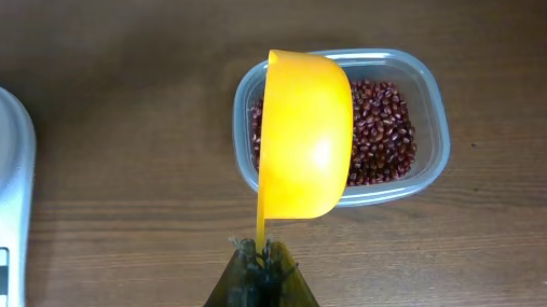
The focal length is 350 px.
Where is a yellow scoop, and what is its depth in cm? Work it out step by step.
Position in the image: (306, 107)
Endpoints: (261, 149), (350, 153)
Span in pixels = √((350 − 261)² + (153 − 149)²) = 89 px
Actual span ≈ 2.6 cm
Depth = focal length × actual span ÷ span in pixels = 350 × 2.6 ÷ 89 = 10.2 cm
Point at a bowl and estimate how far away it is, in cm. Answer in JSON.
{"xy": [375, 65], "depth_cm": 29.0}
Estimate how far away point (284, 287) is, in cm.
6.7
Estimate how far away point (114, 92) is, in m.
0.36
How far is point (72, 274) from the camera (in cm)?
31.1
